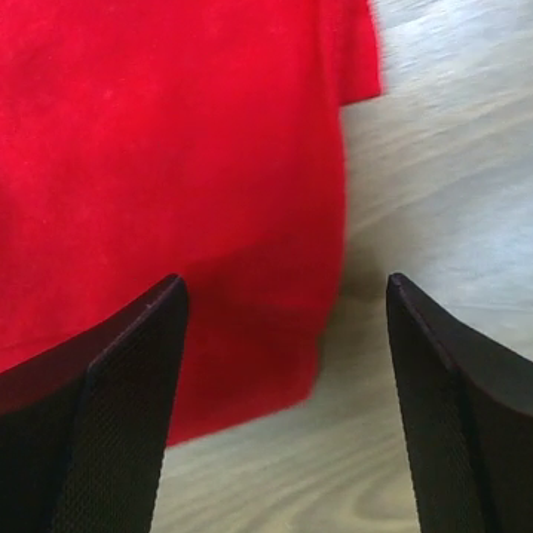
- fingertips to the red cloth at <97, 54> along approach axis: 0.04m
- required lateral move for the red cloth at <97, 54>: left
